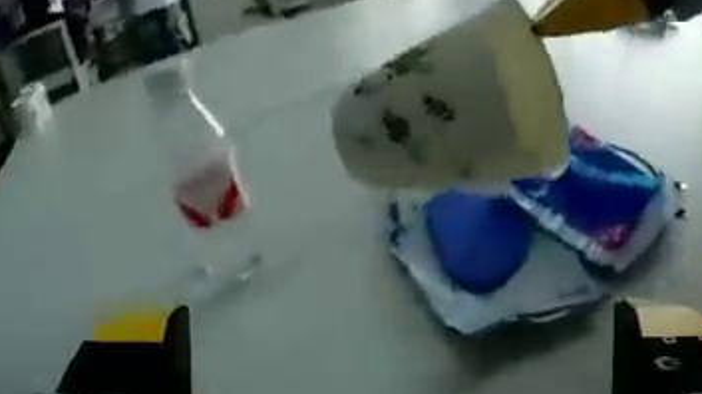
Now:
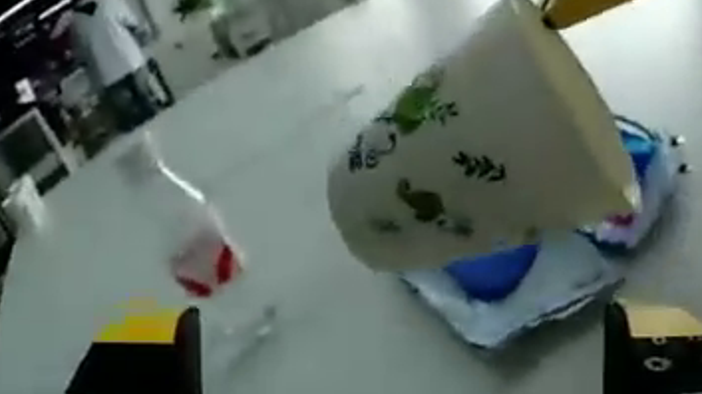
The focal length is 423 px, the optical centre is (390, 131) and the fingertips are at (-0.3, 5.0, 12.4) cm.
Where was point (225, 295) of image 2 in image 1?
[224, 230]
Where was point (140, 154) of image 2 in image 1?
[157, 84]
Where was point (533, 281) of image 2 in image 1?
[518, 283]
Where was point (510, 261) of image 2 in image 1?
[498, 258]
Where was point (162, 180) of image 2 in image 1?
[182, 110]
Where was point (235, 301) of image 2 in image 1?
[229, 239]
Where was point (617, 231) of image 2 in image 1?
[606, 255]
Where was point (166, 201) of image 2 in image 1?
[177, 134]
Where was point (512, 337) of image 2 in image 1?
[488, 330]
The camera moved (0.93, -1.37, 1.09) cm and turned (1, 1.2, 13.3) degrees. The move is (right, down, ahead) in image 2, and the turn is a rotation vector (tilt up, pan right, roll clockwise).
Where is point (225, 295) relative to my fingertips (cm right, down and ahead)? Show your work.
Match in image 1: (224, 230)
Lens distortion: too large to triangulate
Depth by eye ~ 26.6 cm
Right of the camera ~ -11.6 cm
Down from the camera ~ 11.6 cm
Offset = (right, down, depth) - fingertips = (-11.6, 11.6, 26.6) - (-0.3, 5.0, 12.4) = (-11.3, 6.6, 14.2) cm
Between the fingers? no
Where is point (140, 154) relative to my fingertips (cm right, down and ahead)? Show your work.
Match in image 1: (157, 84)
Lens distortion: too large to triangulate
Depth by eye ~ 22.8 cm
Right of the camera ~ -15.5 cm
Down from the camera ~ 1.4 cm
Offset = (right, down, depth) - fingertips = (-15.5, 1.4, 22.8) - (-0.3, 5.0, 12.4) = (-15.2, -3.6, 10.4) cm
Between the fingers? no
